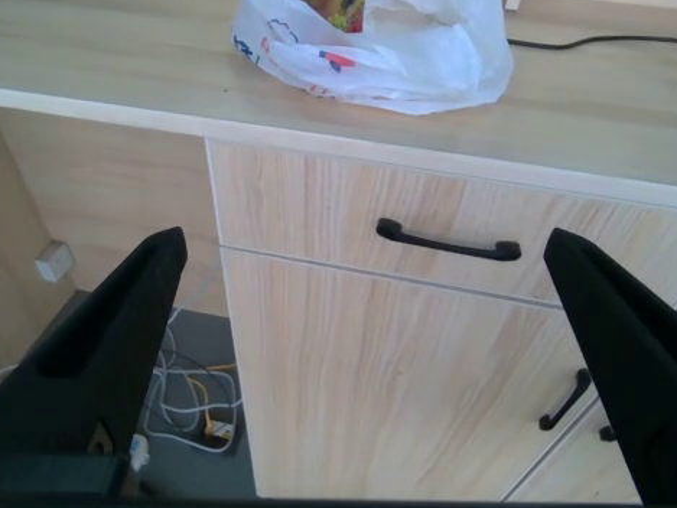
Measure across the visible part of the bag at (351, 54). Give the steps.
Physical span ~ 24.4 cm
Edges: (244, 54), (510, 54)
Span in pixels = 510 - 244 = 266 px
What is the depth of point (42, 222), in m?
1.21
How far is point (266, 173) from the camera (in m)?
0.42
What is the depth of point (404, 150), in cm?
38.1
